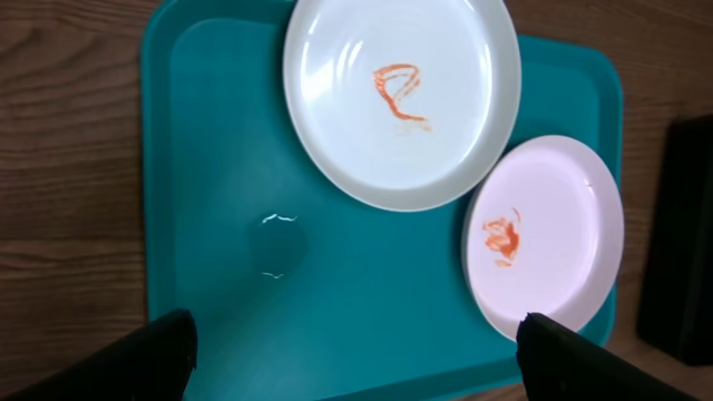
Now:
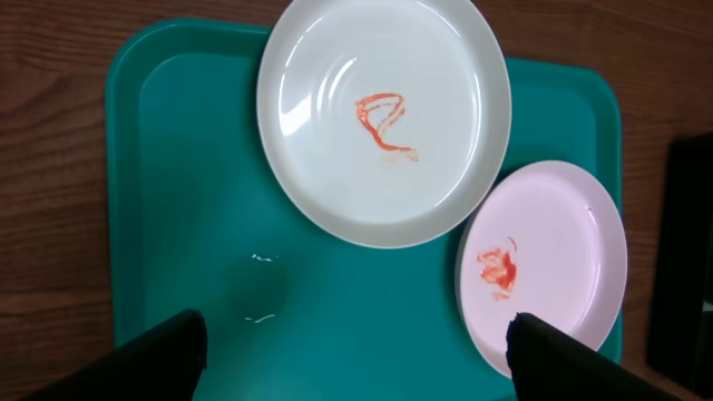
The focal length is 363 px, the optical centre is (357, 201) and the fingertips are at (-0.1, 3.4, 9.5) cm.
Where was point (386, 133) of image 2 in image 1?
[401, 102]
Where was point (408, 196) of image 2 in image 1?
[420, 163]
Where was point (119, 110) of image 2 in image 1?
[154, 70]
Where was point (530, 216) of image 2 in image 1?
[534, 189]
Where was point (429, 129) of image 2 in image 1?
[442, 101]
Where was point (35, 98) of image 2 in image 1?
[73, 56]
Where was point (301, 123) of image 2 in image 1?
[322, 90]
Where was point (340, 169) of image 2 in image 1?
[358, 135]
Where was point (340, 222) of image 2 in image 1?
[358, 185]
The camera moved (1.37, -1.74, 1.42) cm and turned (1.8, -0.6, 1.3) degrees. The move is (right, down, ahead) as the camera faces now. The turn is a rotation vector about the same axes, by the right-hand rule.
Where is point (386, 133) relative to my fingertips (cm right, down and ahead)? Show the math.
In image 1: (401, 102)
Lens distortion: small
Corrected for the turn = (401, 102) rotated by (-1.8, 0.6, -1.3) degrees = (402, 113)
Parallax in y = 113 - 133 = -20 px
Pixels from centre = 113 - 201 = -88 px
Depth = (focal length * move down - pixels from centre * move ahead) / parallax = (363 * (-1.74) - (-88) * 1.42) / (-20) = (-631.62 - (-124.96)) / (-20) = -506.66 / (-20) = 25.3 cm
Right of the camera = (x - centre x) * depth / focal length = (386 - 357) * 25.3 / 363 = 2.0 cm
Down from the camera = (y - centre y) * depth / focal length = (133 - 201) * 25.3 / 363 = -4.7 cm
Offset = (right, down, depth) - fingertips = (2.0, -4.7, 25.3) - (-0.1, 3.4, 9.5) = (2.1, -8.1, 15.8) cm
Between the fingers? no
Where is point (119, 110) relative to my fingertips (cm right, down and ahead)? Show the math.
In image 1: (154, 70)
Lens distortion: small
Corrected for the turn = (154, 70) rotated by (-1.8, 0.6, -1.3) degrees = (158, 88)
Parallax in x = 158 - 119 = 39 px
Pixels from centre = 158 - 357 = -199 px
Depth = (focal length * move right - pixels from centre * move ahead) / parallax = (363 * 1.37 - (-199) * 1.42) / 39 = (497.31 - (-282.58)) / 39 = 779.89 / 39 = 20.0 cm
Right of the camera ≈ -13.3 cm
Down from the camera ≈ -5.1 cm
Offset = (right, down, depth) - fingertips = (-13.3, -5.1, 20.0) - (-0.1, 3.4, 9.5) = (-13.2, -8.5, 10.5) cm
Between the fingers? no
